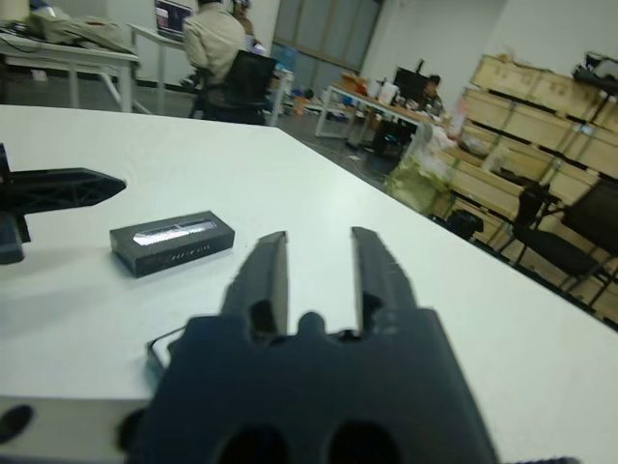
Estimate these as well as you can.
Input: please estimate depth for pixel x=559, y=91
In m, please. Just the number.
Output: 2.199
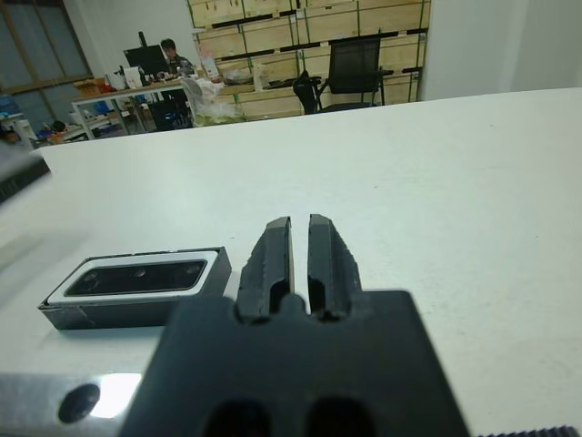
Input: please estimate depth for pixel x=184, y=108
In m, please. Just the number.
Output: 3.382
